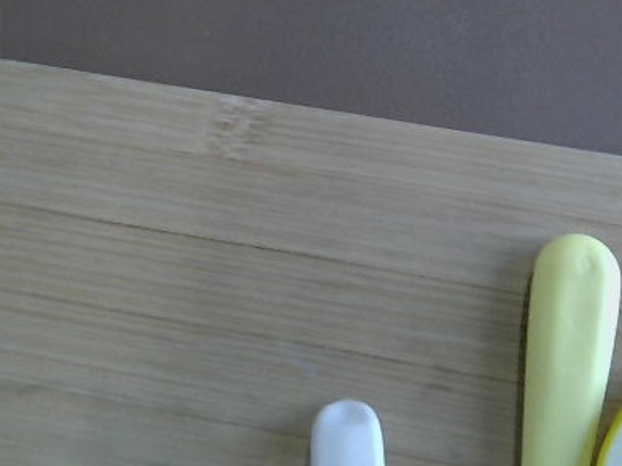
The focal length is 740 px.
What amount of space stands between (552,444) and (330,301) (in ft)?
0.21

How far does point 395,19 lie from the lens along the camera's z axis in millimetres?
224

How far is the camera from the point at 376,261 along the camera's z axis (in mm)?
194

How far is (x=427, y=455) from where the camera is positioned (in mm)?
184

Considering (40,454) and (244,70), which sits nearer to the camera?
(40,454)

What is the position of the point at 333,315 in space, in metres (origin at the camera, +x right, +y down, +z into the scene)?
(0.006, 0.021, 0.192)

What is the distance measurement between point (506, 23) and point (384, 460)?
0.13m

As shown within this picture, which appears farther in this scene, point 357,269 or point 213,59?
point 213,59

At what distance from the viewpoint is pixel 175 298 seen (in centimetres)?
19.5

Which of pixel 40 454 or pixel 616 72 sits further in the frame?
pixel 616 72

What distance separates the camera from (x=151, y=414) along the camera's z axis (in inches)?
7.50

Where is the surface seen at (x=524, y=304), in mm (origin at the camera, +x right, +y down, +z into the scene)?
(55, 19, 189)

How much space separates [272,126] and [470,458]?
0.331ft

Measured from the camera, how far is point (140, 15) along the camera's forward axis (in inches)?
9.00

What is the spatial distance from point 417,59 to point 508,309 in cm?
8.1

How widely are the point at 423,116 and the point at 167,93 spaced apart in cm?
7.5

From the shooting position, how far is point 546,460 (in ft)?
0.57

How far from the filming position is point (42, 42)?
0.23 m

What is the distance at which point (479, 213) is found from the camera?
19.5 cm

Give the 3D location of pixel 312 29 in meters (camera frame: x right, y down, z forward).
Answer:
(0.000, -0.063, 0.225)
